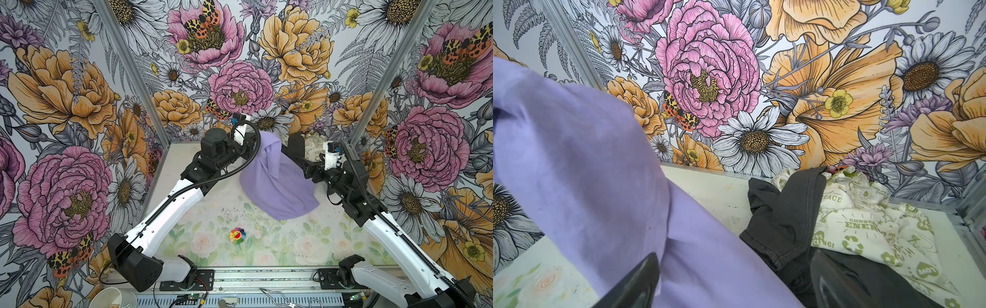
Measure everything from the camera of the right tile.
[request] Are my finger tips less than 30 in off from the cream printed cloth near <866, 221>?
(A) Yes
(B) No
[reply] A
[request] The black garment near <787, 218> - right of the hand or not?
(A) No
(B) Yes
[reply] B
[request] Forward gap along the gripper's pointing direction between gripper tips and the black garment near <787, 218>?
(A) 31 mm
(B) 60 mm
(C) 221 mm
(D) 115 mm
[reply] C
